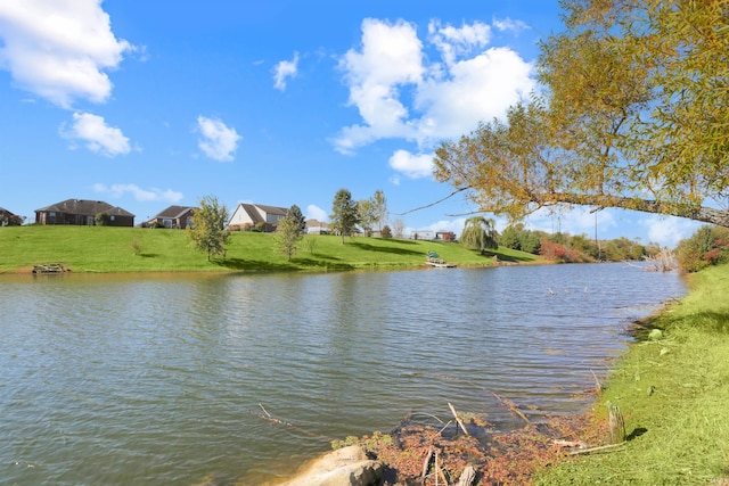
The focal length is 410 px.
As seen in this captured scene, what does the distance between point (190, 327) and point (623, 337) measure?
22.5 metres

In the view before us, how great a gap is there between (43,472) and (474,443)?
357 inches

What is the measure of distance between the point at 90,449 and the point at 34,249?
2799 inches

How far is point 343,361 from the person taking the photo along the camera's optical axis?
53.3ft

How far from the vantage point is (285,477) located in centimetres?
818

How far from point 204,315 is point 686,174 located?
24933 millimetres

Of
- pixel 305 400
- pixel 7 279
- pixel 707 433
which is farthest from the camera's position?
pixel 7 279

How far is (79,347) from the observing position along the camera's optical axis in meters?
18.0

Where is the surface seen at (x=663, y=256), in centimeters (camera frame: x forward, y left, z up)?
(6894, -4995, -228)

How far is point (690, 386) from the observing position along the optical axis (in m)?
10.2

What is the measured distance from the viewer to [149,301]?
32031 millimetres

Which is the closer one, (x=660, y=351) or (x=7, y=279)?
(x=660, y=351)

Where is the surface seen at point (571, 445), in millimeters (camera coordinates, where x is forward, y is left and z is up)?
(8625, -4321, -4238)

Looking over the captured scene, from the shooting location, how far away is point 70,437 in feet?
32.5

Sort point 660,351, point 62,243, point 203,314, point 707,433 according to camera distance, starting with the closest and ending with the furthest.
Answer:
point 707,433
point 660,351
point 203,314
point 62,243

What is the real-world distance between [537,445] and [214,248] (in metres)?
65.4

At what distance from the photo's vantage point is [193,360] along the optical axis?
16.3 metres

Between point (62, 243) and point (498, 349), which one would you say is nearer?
point (498, 349)

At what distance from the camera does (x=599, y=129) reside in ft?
47.1

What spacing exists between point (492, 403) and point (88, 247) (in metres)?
75.2

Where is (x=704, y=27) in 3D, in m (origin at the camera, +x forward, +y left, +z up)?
(7.04, -5.80, 3.67)

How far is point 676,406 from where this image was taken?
29.8ft
